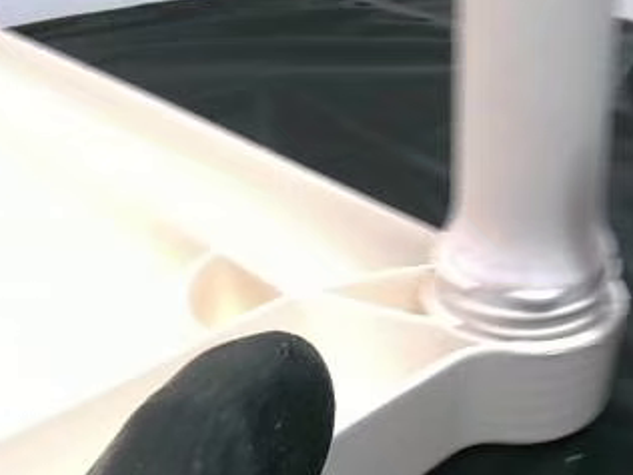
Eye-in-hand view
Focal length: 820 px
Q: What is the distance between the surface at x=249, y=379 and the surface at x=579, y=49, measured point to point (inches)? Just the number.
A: 4.8
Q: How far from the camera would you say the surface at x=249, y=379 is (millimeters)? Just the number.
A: 84
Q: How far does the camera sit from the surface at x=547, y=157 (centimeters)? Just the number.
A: 18.2
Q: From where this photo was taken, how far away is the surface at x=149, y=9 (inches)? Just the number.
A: 26.6
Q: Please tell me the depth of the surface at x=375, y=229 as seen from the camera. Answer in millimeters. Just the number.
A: 246
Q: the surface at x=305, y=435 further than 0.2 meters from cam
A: no
